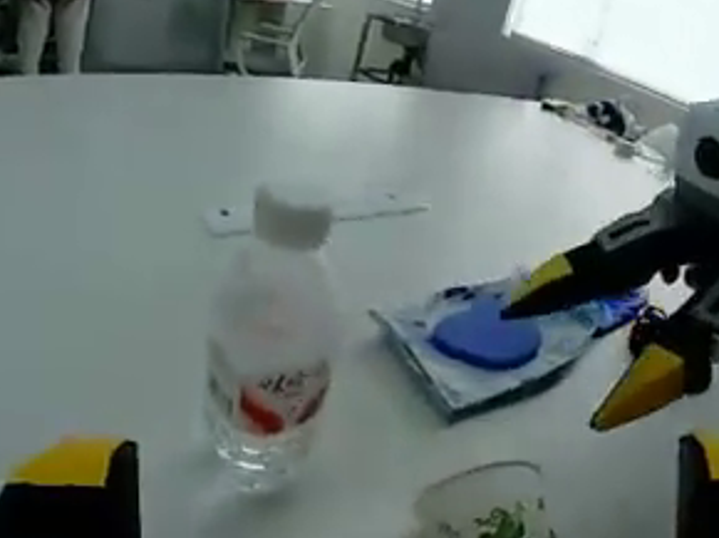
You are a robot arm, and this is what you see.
Does the white cap @ (288, 209) need a smaller clear spot on the shelf than the bottle @ (273, 318) before the robot sets it down?
yes
Which of the white cap @ (288, 209) or the bottle @ (273, 318) would throw a shadow covering less area if both stood equally far from a single light?
the white cap
